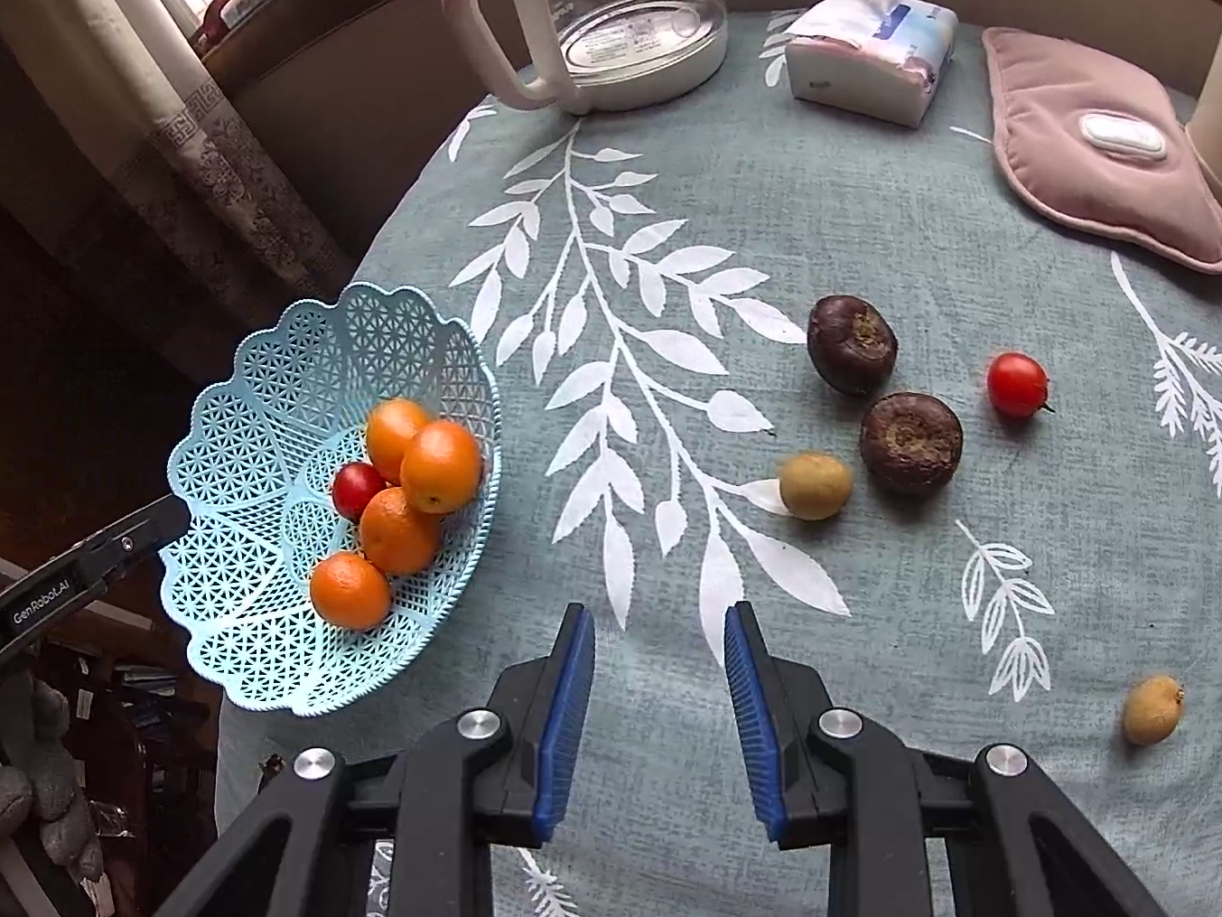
What horizontal direction, left or right, takes the tan round fruit at (816, 486) to the cherry tomato at (1017, 384) in this picture? Answer: Right.
Is the tan round fruit at (816, 486) narrow enough for the fingers, given they open to 4 cm? Answer: Yes.
